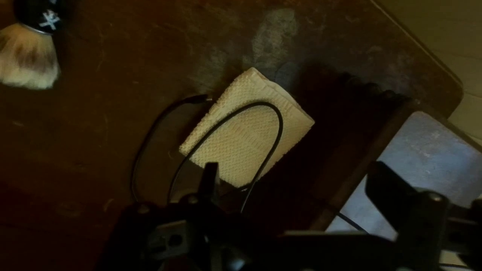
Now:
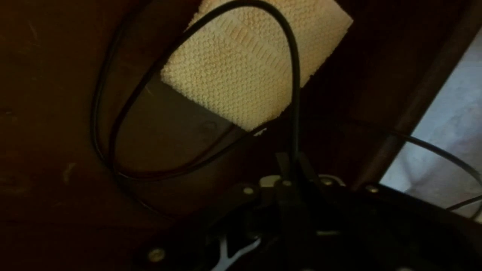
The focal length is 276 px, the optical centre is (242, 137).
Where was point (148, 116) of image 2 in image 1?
[167, 172]
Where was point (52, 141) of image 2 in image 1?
[102, 184]
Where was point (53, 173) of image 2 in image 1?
[98, 204]
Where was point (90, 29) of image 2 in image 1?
[139, 119]
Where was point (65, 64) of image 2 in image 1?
[120, 138]
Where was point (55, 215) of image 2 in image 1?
[93, 233]
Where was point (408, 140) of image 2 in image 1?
[337, 214]
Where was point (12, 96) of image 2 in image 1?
[84, 155]
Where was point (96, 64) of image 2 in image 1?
[138, 139]
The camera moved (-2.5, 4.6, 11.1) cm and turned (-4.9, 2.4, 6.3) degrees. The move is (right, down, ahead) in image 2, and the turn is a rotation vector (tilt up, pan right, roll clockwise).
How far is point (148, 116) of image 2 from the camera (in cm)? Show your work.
In image 1: (167, 172)
Lens distortion: small
With the camera's turn undone = (167, 172) rotated by (4.9, -2.4, -6.3) degrees = (158, 157)
Shift in y = 157 - 116 = 41 px
Pixels from centre = 157 - 137 = 20 px
Depth = (focal length * move down - pixels from centre * move ahead) / shift = (276 * 4.6 - 20 * 11.1) / 41 = (1269.6 - 222) / 41 = 1047.6 / 41 = 25.6 cm
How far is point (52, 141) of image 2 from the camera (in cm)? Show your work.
In image 1: (102, 184)
Lens distortion: small
With the camera's turn undone = (102, 184) rotated by (4.9, -2.4, -6.3) degrees = (94, 177)
Shift in x = 94 - 52 = 42 px
Pixels from centre = 94 - 242 = -148 px
Depth = (focal length * move right - pixels from centre * move ahead) / shift = (276 * (-2.5) - (-148) * 11.1) / 42 = (-690 - (-1642.8)) / 42 = 952.8 / 42 = 22.7 cm
